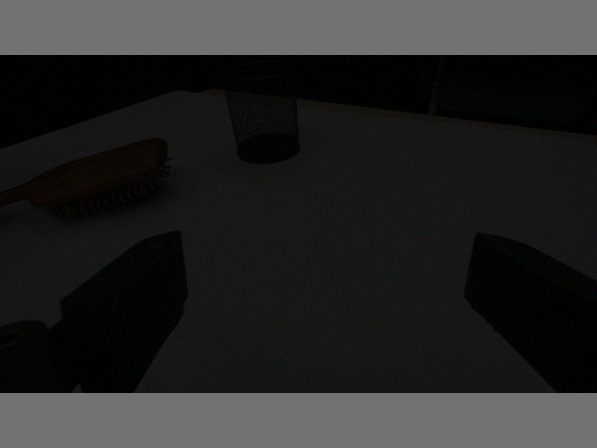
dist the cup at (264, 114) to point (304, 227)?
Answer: 14.5 cm
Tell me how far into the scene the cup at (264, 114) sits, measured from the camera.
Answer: 33.5 cm
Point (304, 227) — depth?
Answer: 27.1 cm
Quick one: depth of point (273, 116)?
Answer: 33.9 cm
